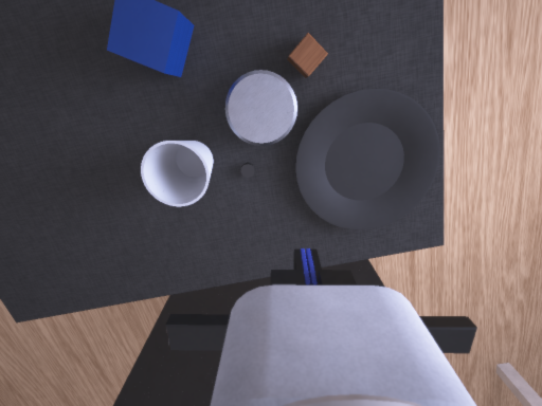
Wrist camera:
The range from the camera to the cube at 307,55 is 31.3cm.
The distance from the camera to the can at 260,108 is 32.8cm.
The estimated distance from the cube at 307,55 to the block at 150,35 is 16.3cm.
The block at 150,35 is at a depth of 28.1cm.
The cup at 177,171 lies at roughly 37.7cm from the camera.
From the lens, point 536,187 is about 122.3cm away.
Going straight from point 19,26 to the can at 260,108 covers 29.8cm.
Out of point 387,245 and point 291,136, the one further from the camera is point 387,245.
